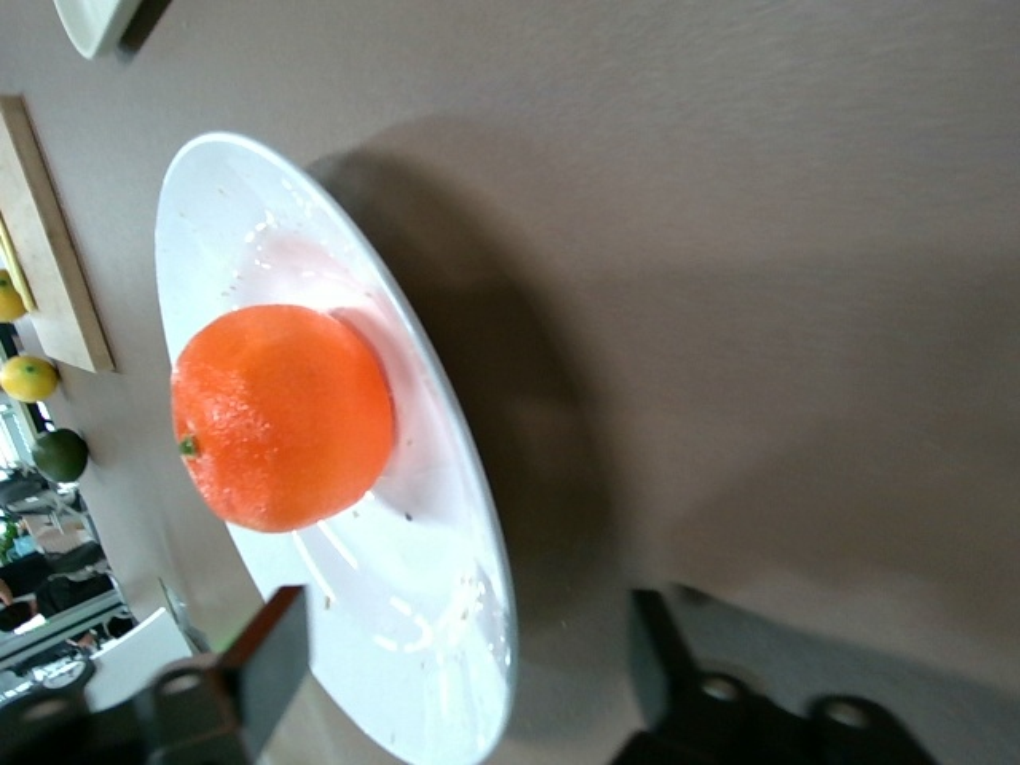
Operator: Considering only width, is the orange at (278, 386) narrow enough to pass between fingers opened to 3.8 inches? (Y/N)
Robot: Y
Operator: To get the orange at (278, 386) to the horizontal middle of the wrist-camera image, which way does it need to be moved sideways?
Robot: right
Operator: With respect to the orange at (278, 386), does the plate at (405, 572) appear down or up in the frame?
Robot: down
